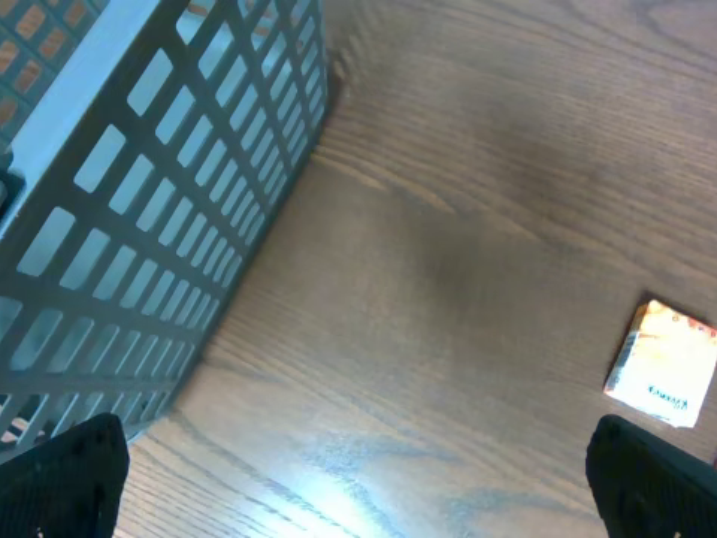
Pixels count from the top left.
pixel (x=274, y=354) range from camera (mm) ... 391
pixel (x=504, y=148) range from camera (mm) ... 420
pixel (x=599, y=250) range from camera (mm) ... 388
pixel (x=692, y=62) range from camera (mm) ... 426
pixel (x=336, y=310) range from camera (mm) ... 396
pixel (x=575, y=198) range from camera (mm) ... 401
